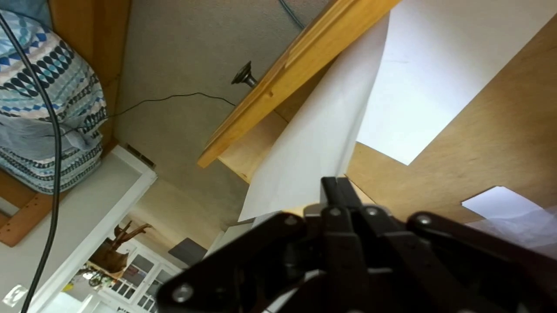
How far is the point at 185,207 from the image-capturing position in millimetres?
3178

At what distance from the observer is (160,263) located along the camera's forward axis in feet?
18.236

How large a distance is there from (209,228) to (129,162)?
3.487ft

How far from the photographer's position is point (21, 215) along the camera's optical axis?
2.209m

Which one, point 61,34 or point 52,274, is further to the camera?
point 52,274

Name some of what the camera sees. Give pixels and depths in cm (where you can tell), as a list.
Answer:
- curled paper [305, 145]
- open drawer [282, 82]: 22.0 cm

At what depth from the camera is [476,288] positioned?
3.82 inches

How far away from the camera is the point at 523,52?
0.790 ft

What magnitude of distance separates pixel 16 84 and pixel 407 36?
3.317 ft

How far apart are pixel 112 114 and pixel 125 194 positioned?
2.593 ft

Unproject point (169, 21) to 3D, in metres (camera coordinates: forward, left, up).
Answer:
(1.320, 0.459, 0.564)

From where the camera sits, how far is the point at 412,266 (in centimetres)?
8.8

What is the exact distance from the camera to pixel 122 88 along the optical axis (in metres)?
1.907

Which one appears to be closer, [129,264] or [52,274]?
[52,274]

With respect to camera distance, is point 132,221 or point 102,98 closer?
point 102,98

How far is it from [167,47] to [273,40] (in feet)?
1.852

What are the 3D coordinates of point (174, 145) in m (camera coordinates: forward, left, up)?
(2.191, 0.727, 0.084)

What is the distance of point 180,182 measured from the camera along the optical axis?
269.6cm
